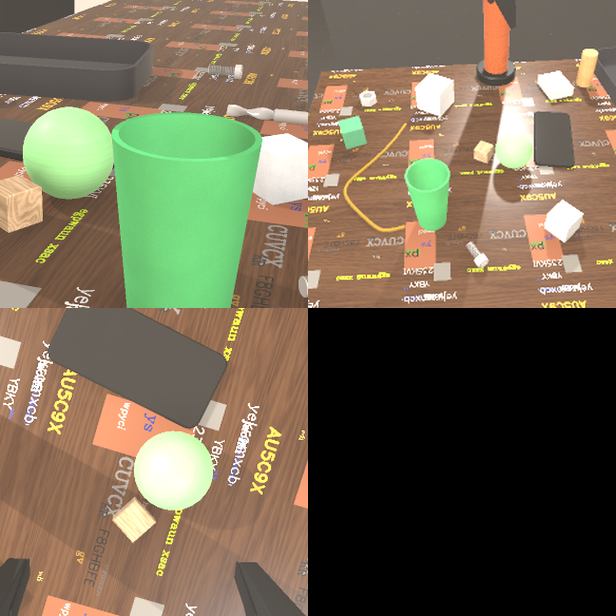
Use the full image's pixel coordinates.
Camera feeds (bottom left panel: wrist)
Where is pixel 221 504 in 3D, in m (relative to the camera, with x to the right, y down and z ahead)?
(0.062, 0.039, 0.452)

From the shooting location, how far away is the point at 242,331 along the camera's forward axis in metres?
0.45

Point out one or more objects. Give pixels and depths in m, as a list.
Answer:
- ball (173, 471): 0.382 m
- phone (136, 357): 0.435 m
- block (134, 519): 0.421 m

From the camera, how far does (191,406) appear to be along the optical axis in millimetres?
439

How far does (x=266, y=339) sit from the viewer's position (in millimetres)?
449

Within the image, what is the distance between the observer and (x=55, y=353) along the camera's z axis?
1.413ft

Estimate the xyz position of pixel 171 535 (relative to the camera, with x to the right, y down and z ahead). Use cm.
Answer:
(1.6, 6.8, 45.1)

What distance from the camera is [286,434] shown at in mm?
454

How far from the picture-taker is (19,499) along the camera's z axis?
0.44 m

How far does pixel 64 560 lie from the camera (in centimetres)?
44.6

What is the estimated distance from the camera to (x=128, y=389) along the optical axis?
43.5 centimetres
